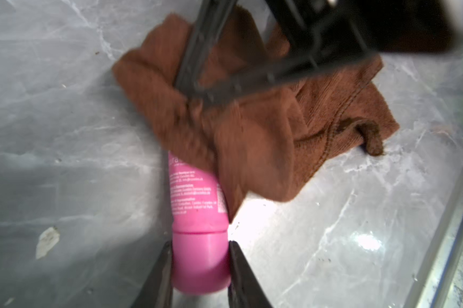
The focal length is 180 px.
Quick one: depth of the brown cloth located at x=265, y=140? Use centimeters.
The brown cloth located at x=265, y=140 sits about 11.3 centimeters away.
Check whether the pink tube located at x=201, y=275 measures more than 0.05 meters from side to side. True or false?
false
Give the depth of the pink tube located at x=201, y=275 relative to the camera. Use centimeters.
Depth: 8.2 centimeters.
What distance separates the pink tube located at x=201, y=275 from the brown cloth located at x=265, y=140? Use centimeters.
Roughly 7.7 centimeters.
